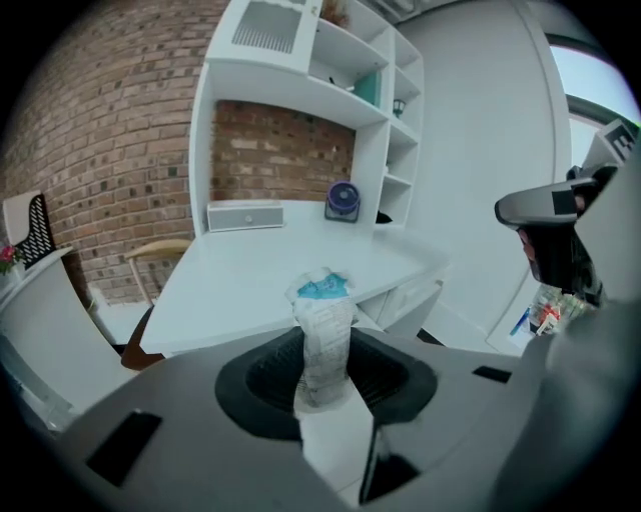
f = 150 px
Prompt: What distance is the point at (430, 213) from the camera at?
Response: Somewhere near 82.3 cm.

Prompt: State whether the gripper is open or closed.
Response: closed on an object

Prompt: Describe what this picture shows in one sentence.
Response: A wide-angle view from a gripper shows a crumpled white and blue item held in front of a white desk with shelves, against a brick wall.

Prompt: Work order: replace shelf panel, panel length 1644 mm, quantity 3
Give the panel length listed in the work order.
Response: 1644 mm

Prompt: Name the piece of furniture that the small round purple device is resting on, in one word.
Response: desk

